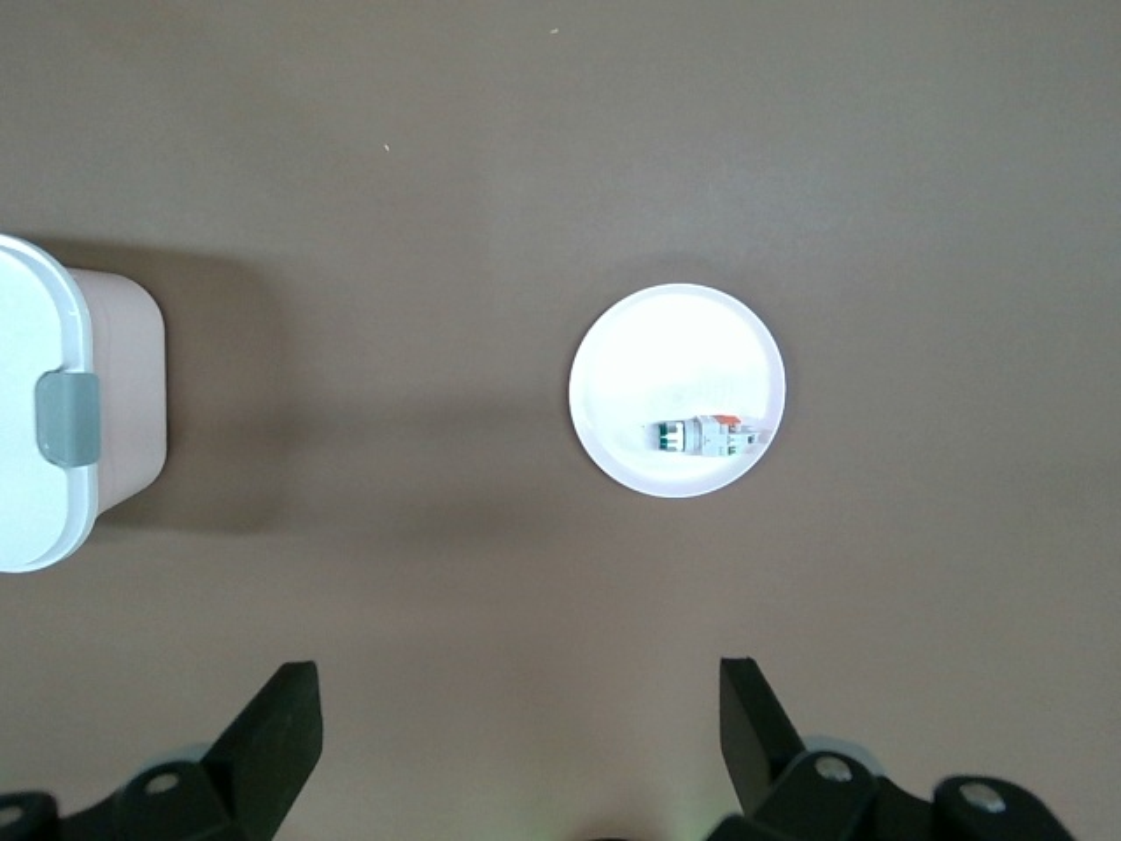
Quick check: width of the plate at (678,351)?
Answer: To fit around the plate at (678,351), the fingers should spread 18.4 cm.
